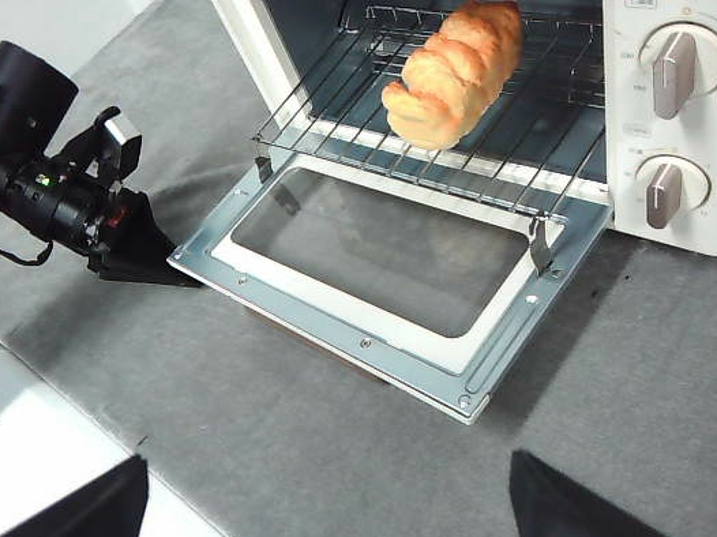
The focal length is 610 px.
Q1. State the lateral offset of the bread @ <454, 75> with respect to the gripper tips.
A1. 7.6 cm to the right

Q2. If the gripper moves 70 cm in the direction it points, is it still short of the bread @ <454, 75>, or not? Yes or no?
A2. no

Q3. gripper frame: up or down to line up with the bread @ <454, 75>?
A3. up

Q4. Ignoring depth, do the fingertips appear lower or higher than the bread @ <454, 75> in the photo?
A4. lower

